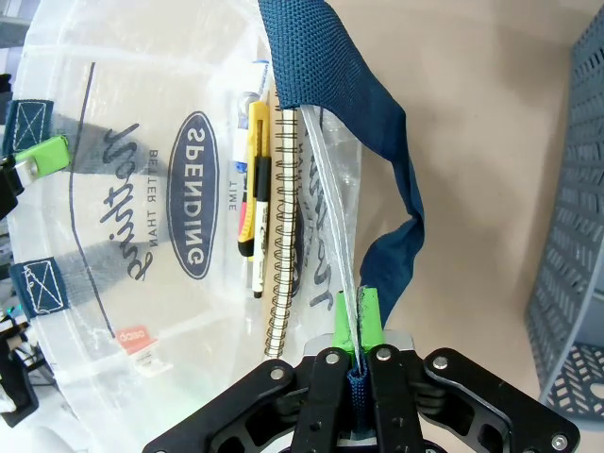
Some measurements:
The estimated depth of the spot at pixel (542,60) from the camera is 0.243 m.
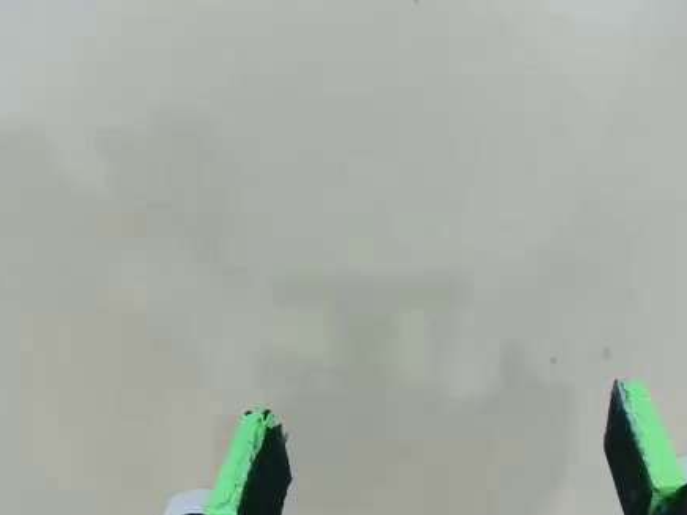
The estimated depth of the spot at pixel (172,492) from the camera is 0.233 m.
